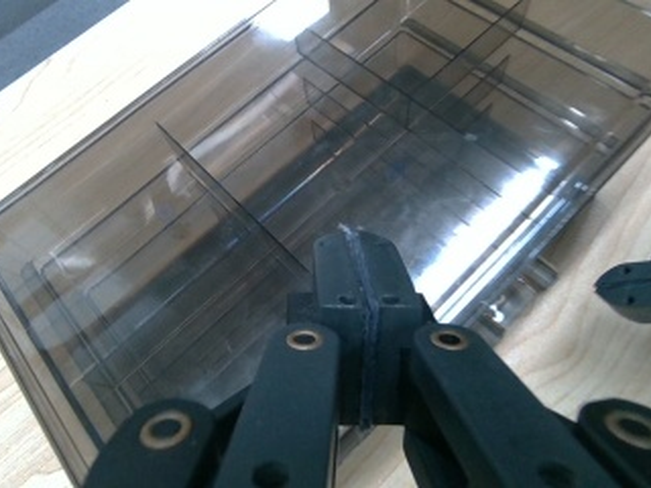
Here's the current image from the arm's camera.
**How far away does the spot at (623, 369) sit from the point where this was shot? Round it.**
21 centimetres.

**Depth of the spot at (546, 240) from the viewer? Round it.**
12 centimetres.

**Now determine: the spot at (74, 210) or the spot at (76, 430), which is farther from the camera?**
The spot at (74, 210).

